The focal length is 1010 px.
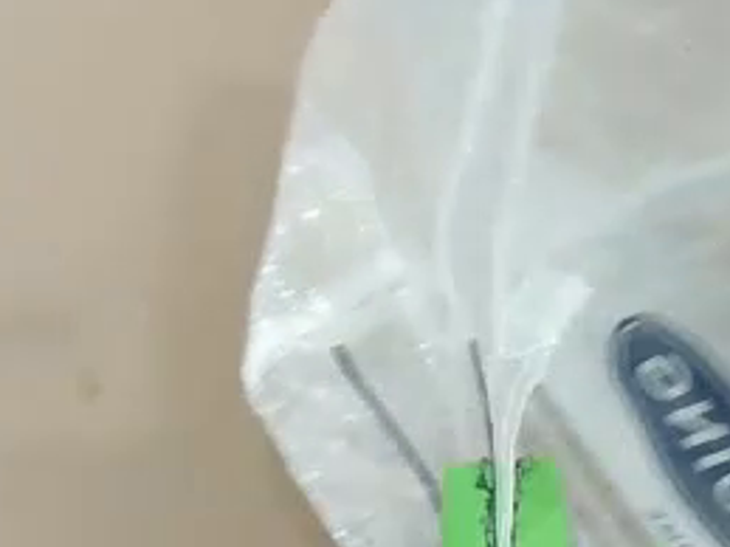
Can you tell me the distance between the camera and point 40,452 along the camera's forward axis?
0.365 metres

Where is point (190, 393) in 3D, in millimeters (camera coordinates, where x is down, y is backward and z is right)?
(44, -375, -66)

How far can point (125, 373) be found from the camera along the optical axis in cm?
37.3

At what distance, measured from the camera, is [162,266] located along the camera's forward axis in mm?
378

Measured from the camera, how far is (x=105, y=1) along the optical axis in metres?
0.385

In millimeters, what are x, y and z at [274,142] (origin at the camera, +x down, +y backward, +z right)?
(-50, -389, -36)

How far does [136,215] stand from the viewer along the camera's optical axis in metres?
0.379

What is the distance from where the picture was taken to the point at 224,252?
1.255 feet

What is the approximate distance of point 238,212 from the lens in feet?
1.262

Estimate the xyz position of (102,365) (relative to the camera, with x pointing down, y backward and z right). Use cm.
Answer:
(3.3, -37.2, -9.9)

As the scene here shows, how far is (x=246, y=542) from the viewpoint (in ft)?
1.219

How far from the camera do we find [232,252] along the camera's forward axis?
0.383 meters

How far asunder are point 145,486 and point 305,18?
7.45 inches
